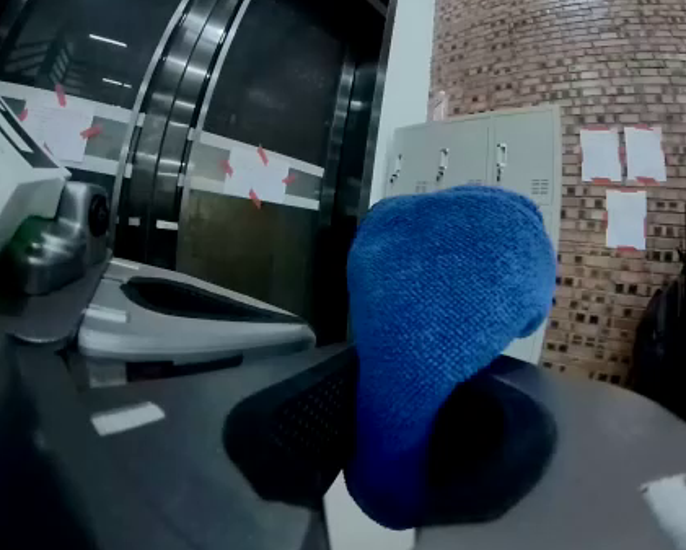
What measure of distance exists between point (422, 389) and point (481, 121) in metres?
1.255

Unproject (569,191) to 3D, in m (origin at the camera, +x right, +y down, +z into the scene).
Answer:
(1.186, -0.394, 0.903)

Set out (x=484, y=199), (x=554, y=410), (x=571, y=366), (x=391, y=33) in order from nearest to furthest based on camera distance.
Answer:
1. (x=554, y=410)
2. (x=484, y=199)
3. (x=571, y=366)
4. (x=391, y=33)

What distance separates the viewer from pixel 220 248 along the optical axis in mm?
1110

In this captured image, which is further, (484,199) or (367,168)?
(367,168)

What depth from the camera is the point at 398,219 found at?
8.4 cm

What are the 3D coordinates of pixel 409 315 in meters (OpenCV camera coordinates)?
(0.019, 0.012, 0.071)

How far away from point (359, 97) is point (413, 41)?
0.819 meters

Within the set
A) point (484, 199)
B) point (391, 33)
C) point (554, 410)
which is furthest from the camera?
point (391, 33)

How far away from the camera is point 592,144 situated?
755mm

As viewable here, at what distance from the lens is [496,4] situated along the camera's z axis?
3.062 feet

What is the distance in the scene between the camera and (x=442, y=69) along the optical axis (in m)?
1.393

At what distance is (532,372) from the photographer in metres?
0.059

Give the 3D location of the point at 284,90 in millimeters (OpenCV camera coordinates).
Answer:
(-353, -930, 1074)

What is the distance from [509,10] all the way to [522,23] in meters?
0.208

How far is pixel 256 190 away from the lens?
3.755ft

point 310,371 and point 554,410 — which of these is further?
point 310,371

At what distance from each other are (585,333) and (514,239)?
58.67 inches

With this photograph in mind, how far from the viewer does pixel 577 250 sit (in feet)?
3.002

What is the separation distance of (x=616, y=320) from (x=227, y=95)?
7.187ft

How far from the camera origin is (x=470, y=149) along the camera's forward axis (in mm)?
943

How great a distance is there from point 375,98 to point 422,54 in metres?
0.882
